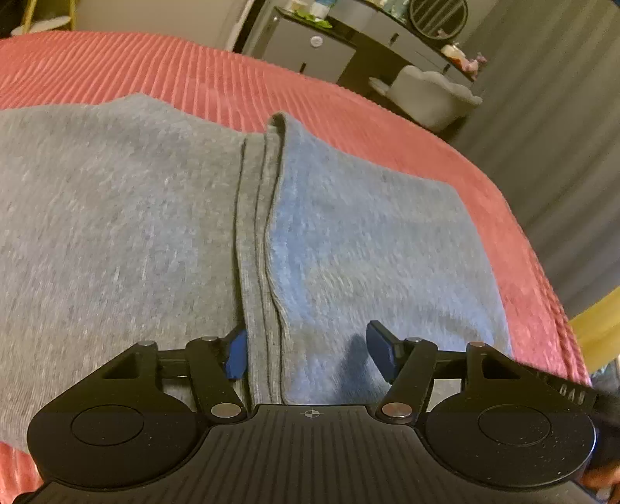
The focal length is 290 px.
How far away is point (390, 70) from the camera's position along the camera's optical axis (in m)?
1.308

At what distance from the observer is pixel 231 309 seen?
14.7 centimetres

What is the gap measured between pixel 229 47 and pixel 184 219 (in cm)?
152.3

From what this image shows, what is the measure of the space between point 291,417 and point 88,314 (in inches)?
4.72

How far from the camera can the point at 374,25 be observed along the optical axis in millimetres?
1066

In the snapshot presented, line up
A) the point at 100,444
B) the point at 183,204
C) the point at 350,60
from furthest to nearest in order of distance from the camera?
1. the point at 350,60
2. the point at 183,204
3. the point at 100,444

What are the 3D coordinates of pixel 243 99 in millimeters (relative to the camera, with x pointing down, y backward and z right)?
(-204, -325, -88)

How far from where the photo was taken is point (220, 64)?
0.366m

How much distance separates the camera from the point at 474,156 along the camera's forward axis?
1.374m

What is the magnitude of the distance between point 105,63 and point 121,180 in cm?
27.5

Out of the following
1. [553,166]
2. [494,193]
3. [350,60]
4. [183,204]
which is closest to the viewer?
[183,204]

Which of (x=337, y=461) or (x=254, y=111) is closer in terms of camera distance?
(x=337, y=461)

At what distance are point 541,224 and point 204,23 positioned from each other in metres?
2.066

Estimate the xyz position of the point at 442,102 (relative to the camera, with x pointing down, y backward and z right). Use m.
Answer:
(-0.773, -1.184, 0.640)

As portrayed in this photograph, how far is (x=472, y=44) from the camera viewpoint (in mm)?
1341

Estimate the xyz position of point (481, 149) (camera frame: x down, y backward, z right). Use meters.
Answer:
(-0.608, -1.333, 0.934)

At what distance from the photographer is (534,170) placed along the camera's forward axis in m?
1.049

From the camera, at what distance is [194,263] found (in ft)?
0.522

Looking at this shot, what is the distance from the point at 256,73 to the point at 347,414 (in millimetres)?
481

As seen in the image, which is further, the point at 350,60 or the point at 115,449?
the point at 350,60

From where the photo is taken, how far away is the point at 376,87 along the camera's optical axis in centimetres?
133.3

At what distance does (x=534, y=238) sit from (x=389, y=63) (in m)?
1.151

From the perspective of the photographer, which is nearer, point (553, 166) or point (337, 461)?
point (337, 461)
